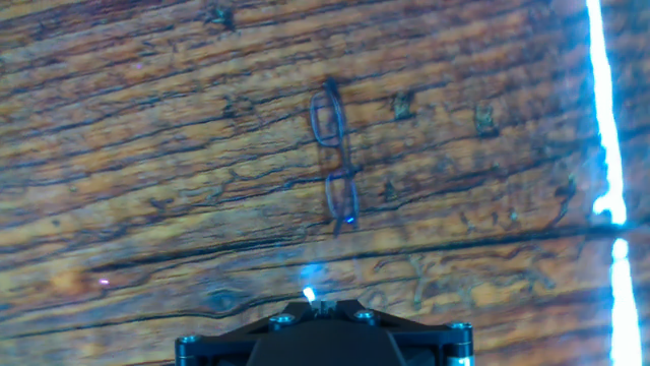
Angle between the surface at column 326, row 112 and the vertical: 89 degrees
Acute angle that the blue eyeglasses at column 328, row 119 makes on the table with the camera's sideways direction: 79 degrees
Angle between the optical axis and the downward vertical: 4 degrees
